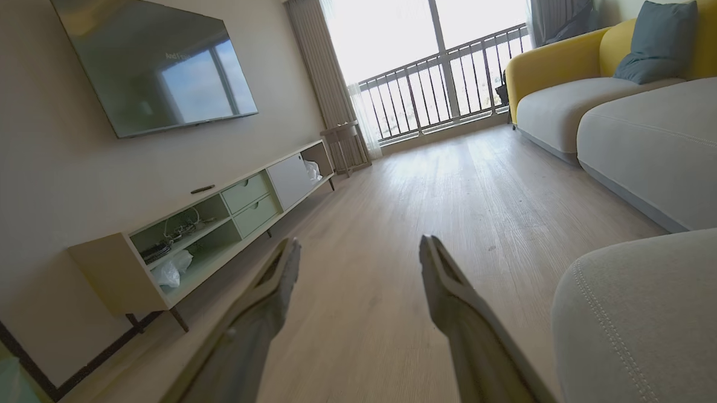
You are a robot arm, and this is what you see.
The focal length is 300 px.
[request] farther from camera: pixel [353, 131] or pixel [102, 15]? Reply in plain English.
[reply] My answer is pixel [353, 131].
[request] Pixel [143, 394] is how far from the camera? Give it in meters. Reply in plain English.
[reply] That's 1.01 m.
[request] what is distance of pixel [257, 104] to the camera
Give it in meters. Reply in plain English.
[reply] About 2.54 m from the camera.
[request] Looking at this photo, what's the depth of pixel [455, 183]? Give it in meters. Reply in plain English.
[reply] It's roughly 1.93 m from the lens.
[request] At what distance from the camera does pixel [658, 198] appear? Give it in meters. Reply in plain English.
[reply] Approximately 0.85 m.
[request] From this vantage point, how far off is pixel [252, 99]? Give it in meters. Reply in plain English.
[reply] Around 2.37 m.
